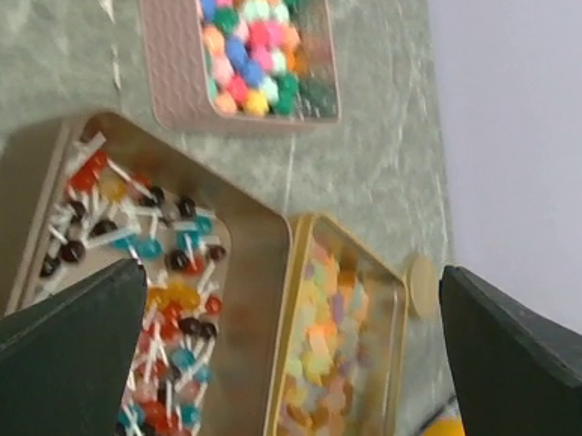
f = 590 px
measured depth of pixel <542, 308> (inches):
33.6
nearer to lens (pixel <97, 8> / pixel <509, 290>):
pixel <97, 8>
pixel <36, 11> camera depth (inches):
13.1
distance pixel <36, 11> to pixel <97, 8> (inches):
1.7
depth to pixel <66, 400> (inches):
4.1
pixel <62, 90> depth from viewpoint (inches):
13.5
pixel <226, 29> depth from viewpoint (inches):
17.2
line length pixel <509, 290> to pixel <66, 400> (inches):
33.9
